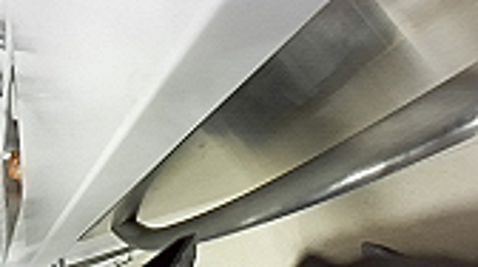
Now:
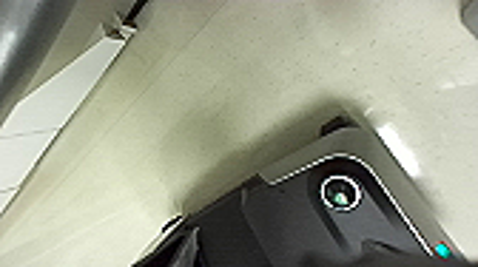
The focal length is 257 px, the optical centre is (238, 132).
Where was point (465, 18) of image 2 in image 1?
out of view
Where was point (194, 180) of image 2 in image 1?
[331, 238]
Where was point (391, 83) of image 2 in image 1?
out of view
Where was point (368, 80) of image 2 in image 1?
out of view
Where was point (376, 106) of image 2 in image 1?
out of view
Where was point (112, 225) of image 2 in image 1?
[243, 250]
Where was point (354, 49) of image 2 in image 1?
out of view
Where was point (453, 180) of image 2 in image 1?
out of view
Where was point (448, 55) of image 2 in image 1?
out of view
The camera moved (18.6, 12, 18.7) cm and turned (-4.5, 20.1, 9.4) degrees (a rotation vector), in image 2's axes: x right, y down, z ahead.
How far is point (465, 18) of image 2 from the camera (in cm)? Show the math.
In image 1: out of view, so can't triangulate
Depth: about 49.1 cm
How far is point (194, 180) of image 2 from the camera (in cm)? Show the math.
In image 1: (331, 238)
Lens distortion: small
Without the rotation = (331, 238) rotated by (4.5, -20.1, -9.4) degrees = (249, 201)
Parallax in x = 249 - 194 = 55 px
Pixels from centre = 249 - 238 = 11 px
Depth = (focal length * move right - pixels from centre * move ahead) / parallax = (257 * 18.6 - 11 * 18.7) / 55 = (4780.2 - 205.7) / 55 = 4574.5 / 55 = 83.2 cm
